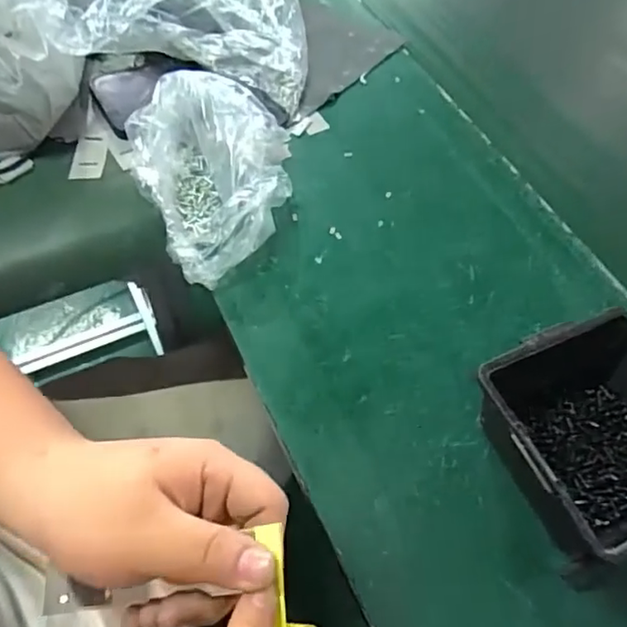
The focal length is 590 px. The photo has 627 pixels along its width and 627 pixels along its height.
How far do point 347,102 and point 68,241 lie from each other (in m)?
0.285

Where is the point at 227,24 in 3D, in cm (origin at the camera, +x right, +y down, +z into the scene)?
(-8.2, -27.6, 56.5)

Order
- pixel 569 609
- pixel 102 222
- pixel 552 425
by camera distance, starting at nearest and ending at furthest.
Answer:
pixel 569 609
pixel 552 425
pixel 102 222

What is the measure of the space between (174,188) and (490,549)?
0.337 metres

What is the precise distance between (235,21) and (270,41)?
0.043 m

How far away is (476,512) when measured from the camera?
357 millimetres

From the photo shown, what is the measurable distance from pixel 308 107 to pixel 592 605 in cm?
44.2

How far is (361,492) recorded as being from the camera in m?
0.356

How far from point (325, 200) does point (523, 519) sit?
0.920 ft

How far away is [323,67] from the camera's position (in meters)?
0.580

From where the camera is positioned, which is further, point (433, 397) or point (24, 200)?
point (24, 200)

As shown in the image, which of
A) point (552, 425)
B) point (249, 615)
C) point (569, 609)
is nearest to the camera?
point (249, 615)

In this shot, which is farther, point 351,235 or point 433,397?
point 351,235

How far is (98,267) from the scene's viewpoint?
0.447 metres

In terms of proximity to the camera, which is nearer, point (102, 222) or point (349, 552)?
point (349, 552)

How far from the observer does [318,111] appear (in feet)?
1.789

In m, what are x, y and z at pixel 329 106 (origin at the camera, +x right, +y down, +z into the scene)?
(0.015, -0.193, 0.551)

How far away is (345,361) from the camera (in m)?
0.406

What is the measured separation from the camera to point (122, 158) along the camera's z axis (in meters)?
0.481

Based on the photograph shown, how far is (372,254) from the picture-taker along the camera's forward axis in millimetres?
463

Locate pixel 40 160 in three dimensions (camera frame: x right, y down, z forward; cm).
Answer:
(-21.9, -12.3, 47.7)

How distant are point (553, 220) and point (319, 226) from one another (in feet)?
0.642

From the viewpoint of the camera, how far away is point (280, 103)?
534mm
